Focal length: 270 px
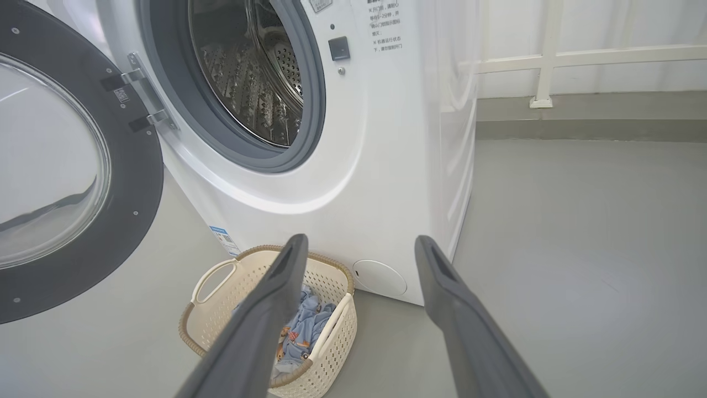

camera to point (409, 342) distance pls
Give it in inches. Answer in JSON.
{"answer_in": 20.0}

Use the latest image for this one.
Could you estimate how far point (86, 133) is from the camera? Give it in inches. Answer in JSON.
{"answer_in": 16.9}

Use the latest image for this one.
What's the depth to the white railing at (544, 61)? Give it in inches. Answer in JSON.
{"answer_in": 36.8}

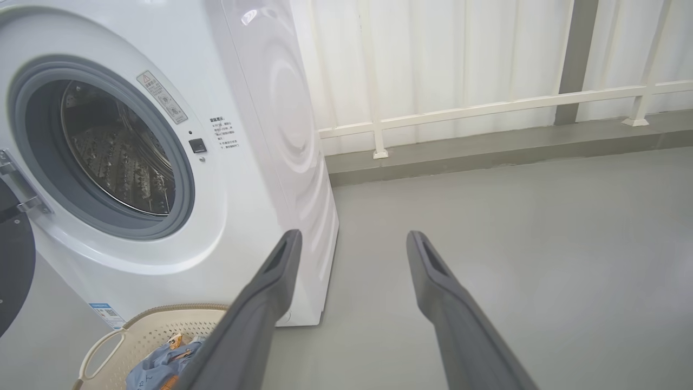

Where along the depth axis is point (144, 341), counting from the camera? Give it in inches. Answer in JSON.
{"answer_in": 23.5}

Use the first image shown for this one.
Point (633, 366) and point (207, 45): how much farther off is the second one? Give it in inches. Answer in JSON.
{"answer_in": 5.6}

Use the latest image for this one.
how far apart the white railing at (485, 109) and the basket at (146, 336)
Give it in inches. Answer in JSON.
{"answer_in": 57.9}

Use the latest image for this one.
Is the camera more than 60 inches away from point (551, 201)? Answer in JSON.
{"answer": false}

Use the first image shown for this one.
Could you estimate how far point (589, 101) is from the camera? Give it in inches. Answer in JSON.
{"answer_in": 37.7}

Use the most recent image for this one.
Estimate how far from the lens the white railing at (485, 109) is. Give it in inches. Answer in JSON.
{"answer_in": 47.5}

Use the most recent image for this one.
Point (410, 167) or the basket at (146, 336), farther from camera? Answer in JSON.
{"answer": "point (410, 167)"}

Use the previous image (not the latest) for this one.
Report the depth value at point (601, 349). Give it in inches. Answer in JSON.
{"answer_in": 16.7}

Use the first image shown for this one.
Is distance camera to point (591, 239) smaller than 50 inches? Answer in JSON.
{"answer": true}

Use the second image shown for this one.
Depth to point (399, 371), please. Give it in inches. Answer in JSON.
{"answer_in": 21.0}

